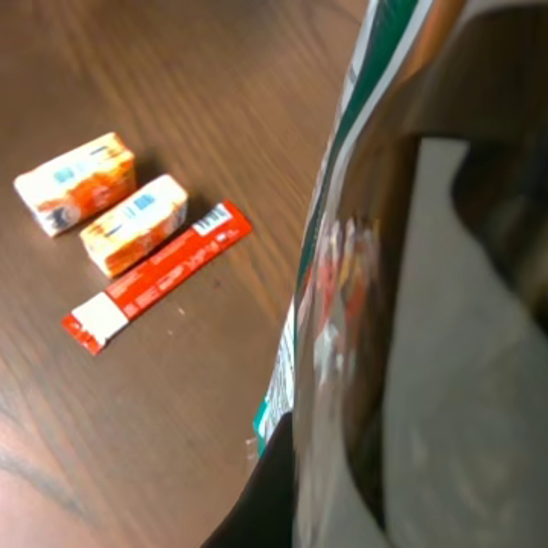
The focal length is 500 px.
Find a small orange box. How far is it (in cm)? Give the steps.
Position in the image: (82, 181)
Edges: (31, 208), (133, 154)
Size in pixels = sqrt((133 - 31)**2 + (208 - 154)**2) = 115 px
Real size ~ 7.6 cm
Depth = focal length * real size / size in pixels = 500 * 7.6 / 115 = 33.0 cm
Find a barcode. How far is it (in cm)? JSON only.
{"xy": [218, 215], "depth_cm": 40.2}
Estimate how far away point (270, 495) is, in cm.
6.3
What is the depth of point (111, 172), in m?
0.35
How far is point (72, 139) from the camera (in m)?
0.40
